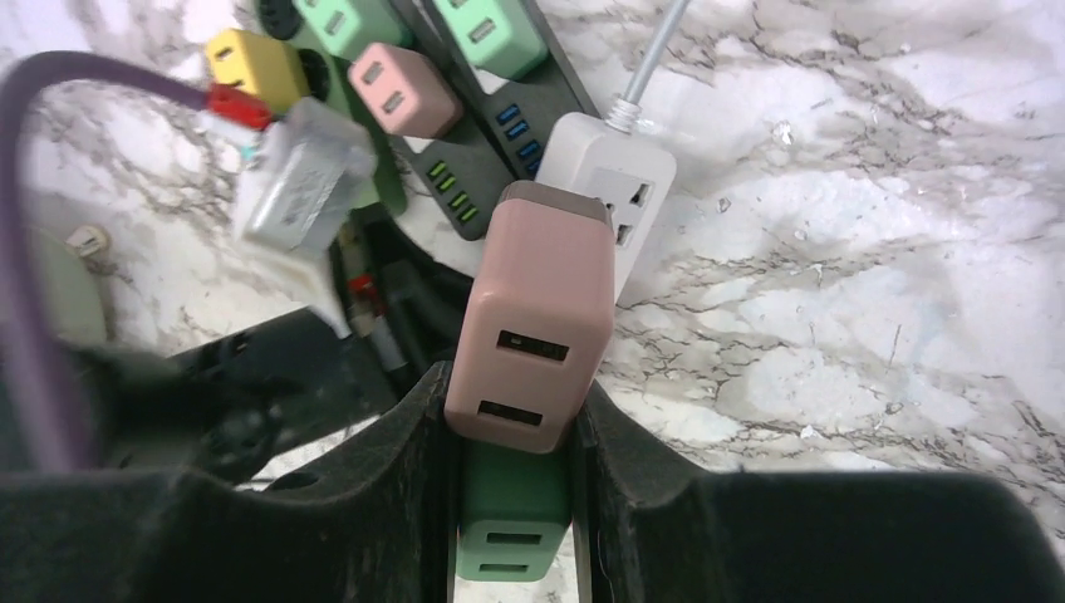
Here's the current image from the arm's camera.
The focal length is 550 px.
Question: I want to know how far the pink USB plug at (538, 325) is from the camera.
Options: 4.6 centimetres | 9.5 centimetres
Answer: 9.5 centimetres

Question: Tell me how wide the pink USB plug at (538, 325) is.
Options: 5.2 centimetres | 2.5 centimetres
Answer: 2.5 centimetres

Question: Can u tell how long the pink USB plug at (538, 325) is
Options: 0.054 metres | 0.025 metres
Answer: 0.054 metres

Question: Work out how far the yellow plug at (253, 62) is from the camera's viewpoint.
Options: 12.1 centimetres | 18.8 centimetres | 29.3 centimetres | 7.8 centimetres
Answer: 29.3 centimetres

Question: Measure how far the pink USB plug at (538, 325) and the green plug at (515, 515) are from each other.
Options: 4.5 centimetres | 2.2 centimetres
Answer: 4.5 centimetres

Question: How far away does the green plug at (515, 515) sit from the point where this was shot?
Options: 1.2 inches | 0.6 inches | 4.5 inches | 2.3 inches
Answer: 4.5 inches

